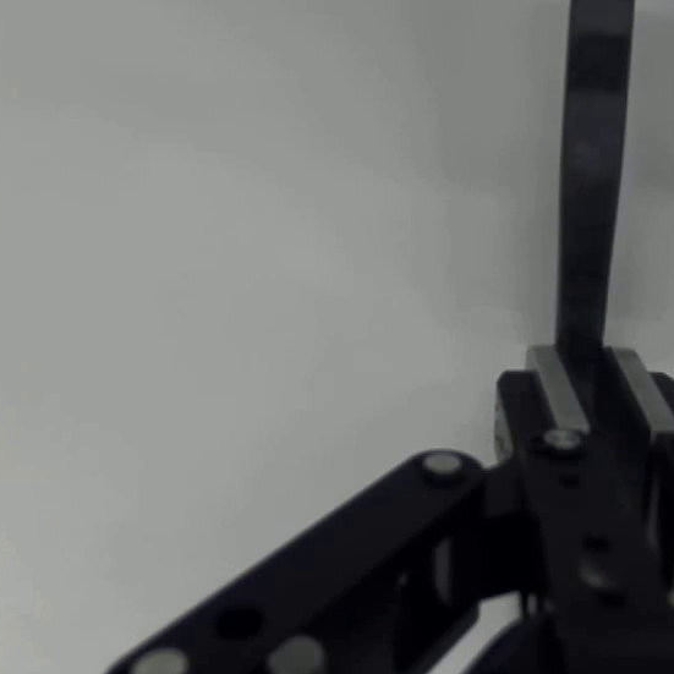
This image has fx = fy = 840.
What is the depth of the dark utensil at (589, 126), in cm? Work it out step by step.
Actual span ≈ 1.1 cm
Endpoints: (562, 125), (625, 129)
Span in the image = sqrt((625 - 562)^2 + (129 - 125)^2) = 63 px
Depth = focal length * actual span / span in the image = 840 * 1.1 / 63 = 14.7 cm
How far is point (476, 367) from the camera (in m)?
0.185
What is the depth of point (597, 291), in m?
0.161
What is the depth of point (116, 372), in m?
0.192
